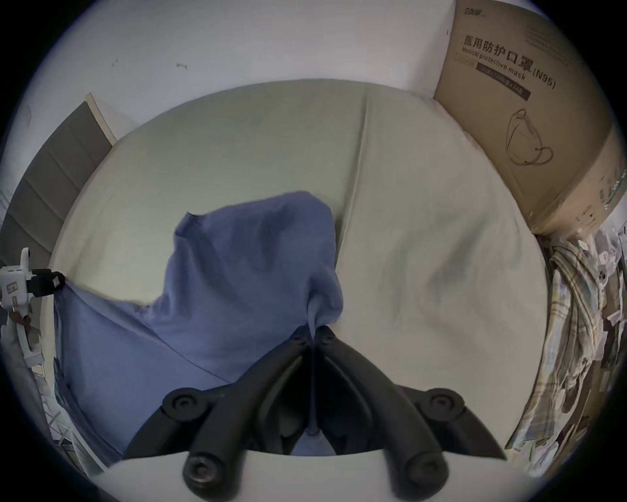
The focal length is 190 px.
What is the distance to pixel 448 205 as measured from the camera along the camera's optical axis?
192mm

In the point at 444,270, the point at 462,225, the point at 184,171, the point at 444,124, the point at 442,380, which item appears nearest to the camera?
the point at 442,380

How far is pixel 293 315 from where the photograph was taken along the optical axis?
13.9 centimetres

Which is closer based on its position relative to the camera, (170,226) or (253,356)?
(253,356)

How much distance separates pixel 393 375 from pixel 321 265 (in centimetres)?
11.1

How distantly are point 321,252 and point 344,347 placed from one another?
9.0 cm

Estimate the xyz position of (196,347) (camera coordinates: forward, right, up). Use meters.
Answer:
(0.126, -0.101, -0.083)

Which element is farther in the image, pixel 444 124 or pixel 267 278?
pixel 444 124

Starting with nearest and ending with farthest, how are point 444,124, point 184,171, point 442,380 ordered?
point 442,380
point 184,171
point 444,124

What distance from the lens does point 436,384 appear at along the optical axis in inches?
4.40

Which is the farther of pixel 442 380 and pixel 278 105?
pixel 278 105

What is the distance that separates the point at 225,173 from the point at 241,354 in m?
0.217

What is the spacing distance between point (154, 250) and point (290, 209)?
17.6 centimetres

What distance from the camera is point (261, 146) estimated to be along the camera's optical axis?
24.2 centimetres

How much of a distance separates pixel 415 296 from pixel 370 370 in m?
0.109

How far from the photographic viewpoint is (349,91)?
0.368 m

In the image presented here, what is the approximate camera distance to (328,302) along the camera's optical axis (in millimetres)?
142

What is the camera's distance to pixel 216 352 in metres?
0.126

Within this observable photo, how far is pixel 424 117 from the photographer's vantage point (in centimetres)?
31.4

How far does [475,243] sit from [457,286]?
71 mm

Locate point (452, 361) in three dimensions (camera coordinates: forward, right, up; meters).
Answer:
(0.119, 0.129, -0.101)

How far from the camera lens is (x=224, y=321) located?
0.135 meters

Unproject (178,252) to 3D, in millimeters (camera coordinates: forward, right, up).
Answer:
(160, -139, -1)
